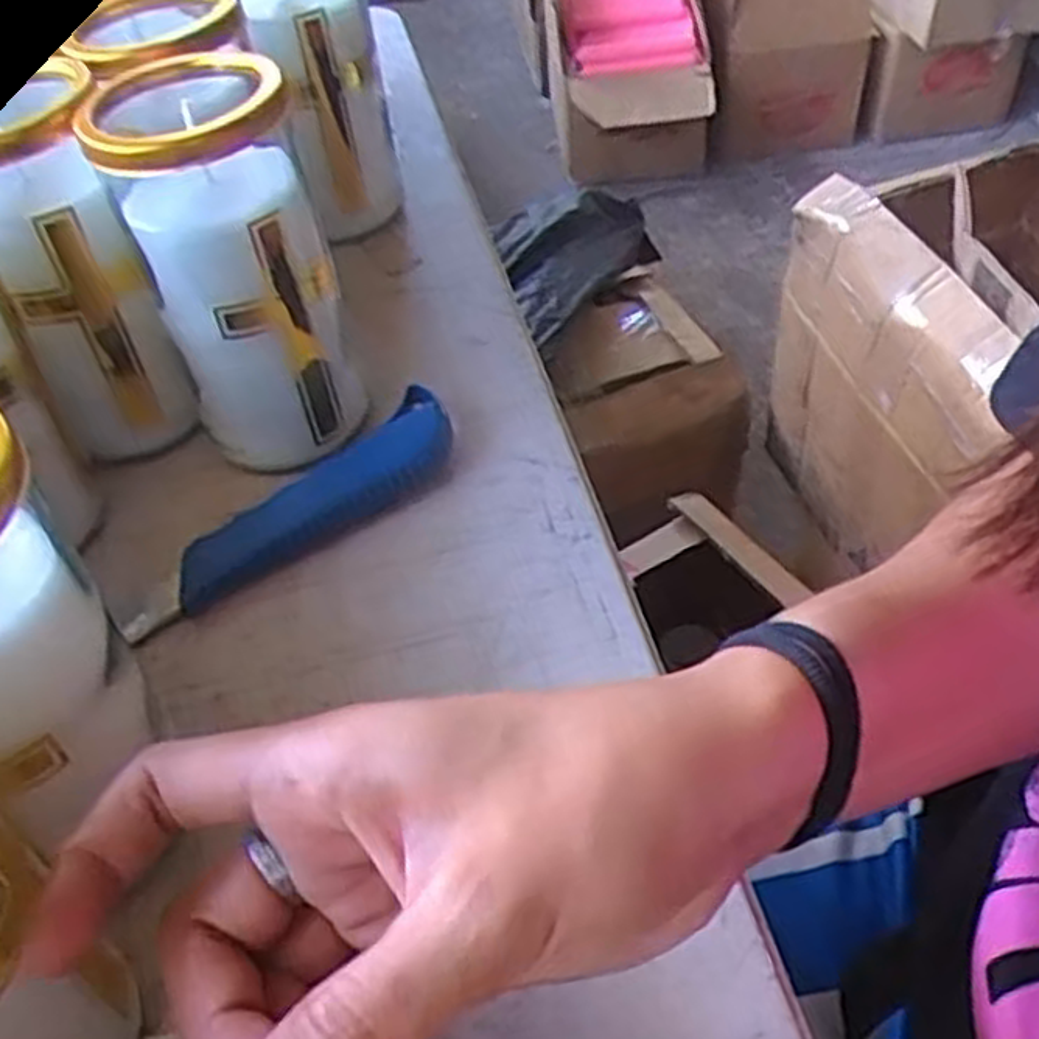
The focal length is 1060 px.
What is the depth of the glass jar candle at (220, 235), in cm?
39.1
